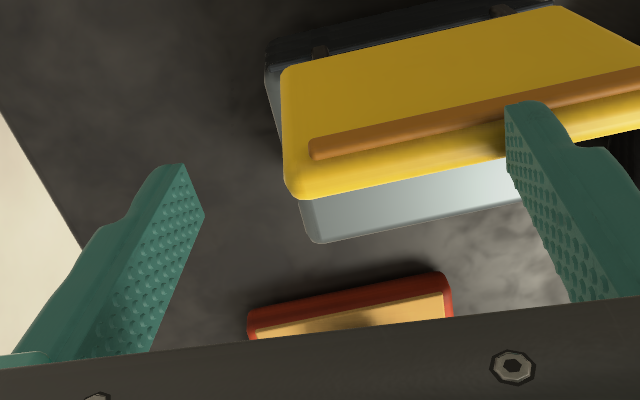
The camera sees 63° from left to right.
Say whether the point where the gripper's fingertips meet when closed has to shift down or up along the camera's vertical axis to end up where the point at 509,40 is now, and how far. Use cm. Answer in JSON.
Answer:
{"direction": "up", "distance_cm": 4.7}

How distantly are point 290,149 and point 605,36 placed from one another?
0.113 meters

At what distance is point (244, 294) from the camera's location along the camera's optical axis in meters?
0.411

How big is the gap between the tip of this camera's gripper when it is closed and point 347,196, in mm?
128

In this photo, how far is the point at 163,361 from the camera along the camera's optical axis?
0.069 metres

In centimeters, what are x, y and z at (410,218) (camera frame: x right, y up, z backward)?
(5.0, -1.0, -29.1)

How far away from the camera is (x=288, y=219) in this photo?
37.5 cm

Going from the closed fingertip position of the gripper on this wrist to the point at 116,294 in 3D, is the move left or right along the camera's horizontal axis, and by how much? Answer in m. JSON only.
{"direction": "left", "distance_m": 0.049}

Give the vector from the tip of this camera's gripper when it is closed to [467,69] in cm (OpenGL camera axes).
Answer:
(4.3, 3.3, -2.3)

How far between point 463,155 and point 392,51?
74mm

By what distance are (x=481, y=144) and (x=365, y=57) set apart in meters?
0.077

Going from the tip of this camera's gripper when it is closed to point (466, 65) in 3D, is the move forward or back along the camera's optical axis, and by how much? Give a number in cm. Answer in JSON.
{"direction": "forward", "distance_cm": 2.6}

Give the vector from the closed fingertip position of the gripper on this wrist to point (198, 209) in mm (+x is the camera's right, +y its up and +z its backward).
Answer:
(-43, -13, -6)

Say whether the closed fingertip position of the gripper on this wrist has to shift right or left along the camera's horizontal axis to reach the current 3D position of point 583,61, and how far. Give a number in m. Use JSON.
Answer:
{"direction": "right", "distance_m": 0.075}

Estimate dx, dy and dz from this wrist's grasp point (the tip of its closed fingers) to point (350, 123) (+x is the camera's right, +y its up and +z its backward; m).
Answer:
(0.003, 0.013, -0.008)

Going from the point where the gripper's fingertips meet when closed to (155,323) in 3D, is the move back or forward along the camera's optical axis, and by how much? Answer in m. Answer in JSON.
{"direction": "back", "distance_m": 0.028}

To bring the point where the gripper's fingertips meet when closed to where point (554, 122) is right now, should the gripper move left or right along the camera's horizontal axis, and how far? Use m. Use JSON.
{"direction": "right", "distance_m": 0.049}

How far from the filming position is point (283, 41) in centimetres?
26.9

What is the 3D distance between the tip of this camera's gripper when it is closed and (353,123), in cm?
1.6

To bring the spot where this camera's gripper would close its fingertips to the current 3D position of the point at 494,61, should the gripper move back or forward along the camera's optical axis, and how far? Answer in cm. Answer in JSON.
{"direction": "forward", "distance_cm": 2.4}
